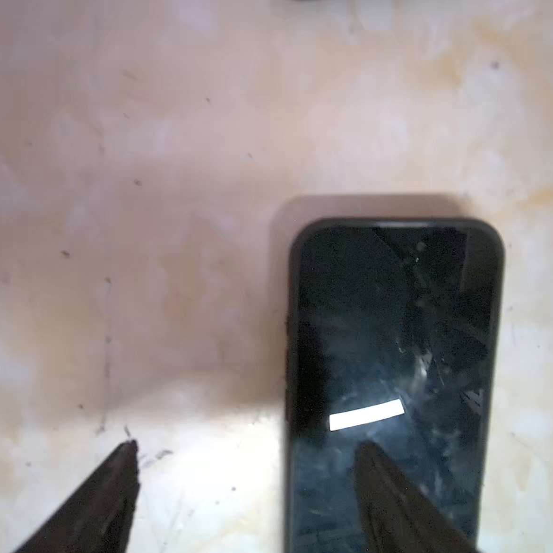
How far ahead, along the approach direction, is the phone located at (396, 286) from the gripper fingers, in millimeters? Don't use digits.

Thirty-six millimetres

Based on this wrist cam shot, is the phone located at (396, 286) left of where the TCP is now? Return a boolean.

False

